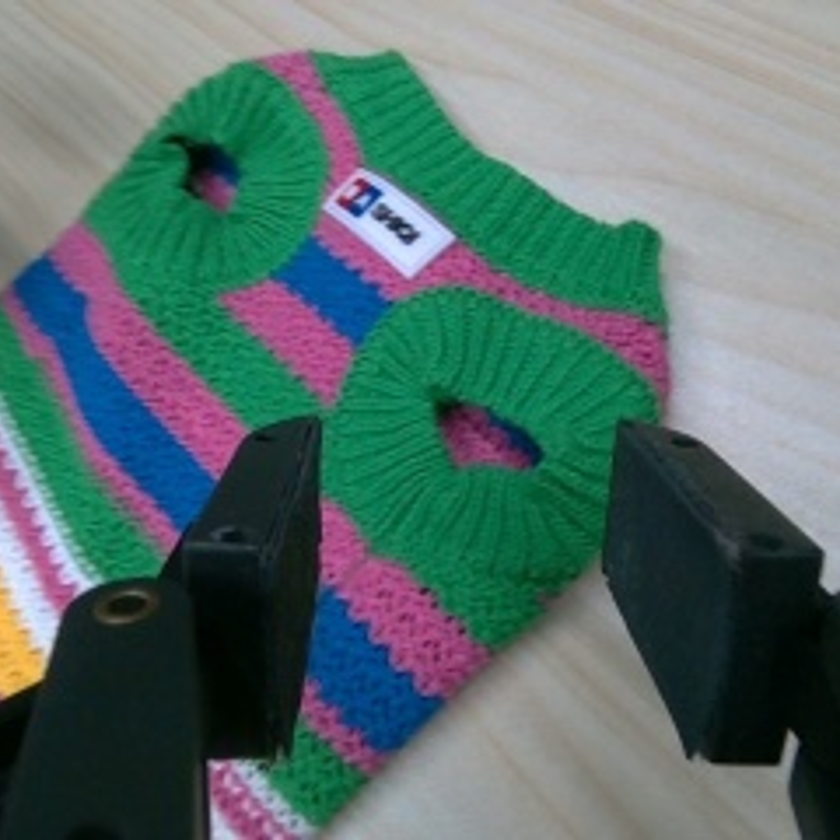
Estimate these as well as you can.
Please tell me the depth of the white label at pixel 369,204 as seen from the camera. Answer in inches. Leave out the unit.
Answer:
6.8
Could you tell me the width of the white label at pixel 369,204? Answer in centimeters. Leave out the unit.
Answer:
1.3
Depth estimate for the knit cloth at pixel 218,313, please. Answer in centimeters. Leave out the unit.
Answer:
18.2
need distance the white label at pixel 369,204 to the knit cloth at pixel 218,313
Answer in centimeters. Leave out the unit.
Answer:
4.4
